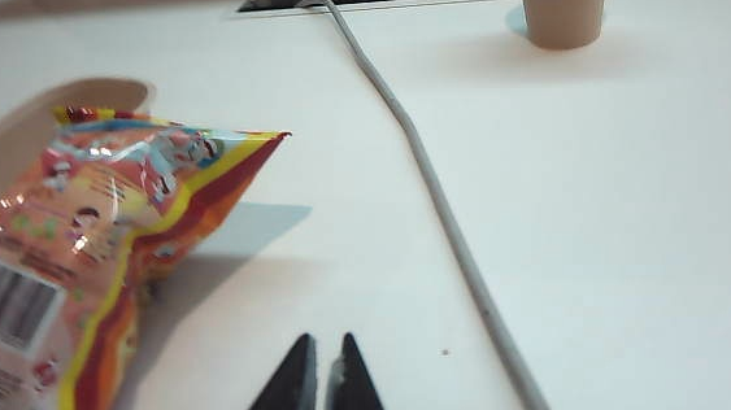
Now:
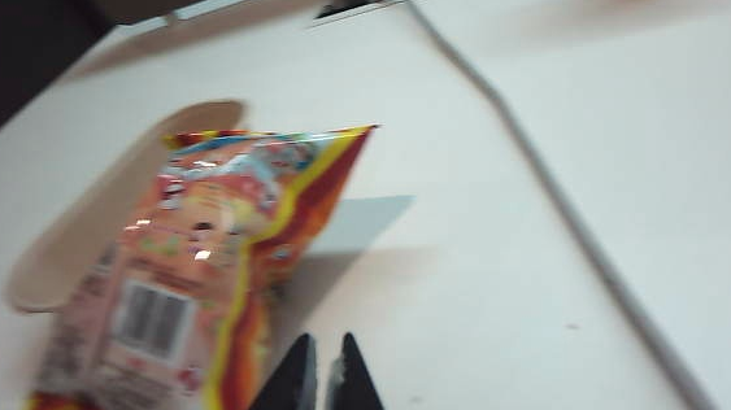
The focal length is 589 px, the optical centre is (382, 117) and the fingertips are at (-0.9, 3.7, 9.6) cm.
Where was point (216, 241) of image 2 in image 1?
[98, 229]
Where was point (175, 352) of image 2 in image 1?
[34, 343]
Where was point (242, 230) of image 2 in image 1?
[128, 221]
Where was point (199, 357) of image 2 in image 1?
[59, 351]
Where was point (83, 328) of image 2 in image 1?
out of view
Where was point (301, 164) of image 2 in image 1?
[204, 160]
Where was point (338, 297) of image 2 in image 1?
[217, 301]
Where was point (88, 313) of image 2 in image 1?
out of view
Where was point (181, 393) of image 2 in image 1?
[33, 388]
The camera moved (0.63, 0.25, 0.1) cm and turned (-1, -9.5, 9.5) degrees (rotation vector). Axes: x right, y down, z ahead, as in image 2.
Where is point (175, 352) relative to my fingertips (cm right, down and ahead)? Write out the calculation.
Match in image 1: (34, 343)
Lens distortion: small
Corrected for the turn = (34, 343) rotated by (1, 9.5, -9.5) degrees = (193, 358)
Parallax in x = 193 - 175 = 18 px
Pixels from centre = 193 - 382 = -189 px
Depth = (focal length × move right - pixels from centre × move ahead) / parallax = (589 × 0.63 - (-189) × 0.1) / 18 = (371.07 - (-18.9)) / 18 = 389.97 / 18 = 21.7 cm
Right of the camera = (x - centre x) × depth / focal length = (175 - 382) × 21.7 / 589 = -7.6 cm
Down from the camera = (y - centre y) × depth / focal length = (352 - 117) × 21.7 / 589 = 8.7 cm
From the fingertips = (right, down, depth) - fingertips = (-7.6, 8.7, 21.7) - (-0.9, 3.7, 9.6) = (-6.7, 5.0, 12.1) cm
Between the fingers? no
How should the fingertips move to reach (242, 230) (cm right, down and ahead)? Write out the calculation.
Match in image 1: (128, 221)
Lens distortion: small, but the parallax is too slight for a reliable depth
Depth by eye ≈ 25.3 cm
Right of the camera = (x - centre x) × depth / focal length = (242 - 382) × 25.3 / 589 = -6.0 cm
Down from the camera = (y - centre y) × depth / focal length = (230 - 117) × 25.3 / 589 = 4.9 cm
From the fingertips = (right, down, depth) - fingertips = (-6.0, 4.9, 25.3) - (-0.9, 3.7, 9.6) = (-5.1, 1.2, 15.7) cm
Between the fingers? no
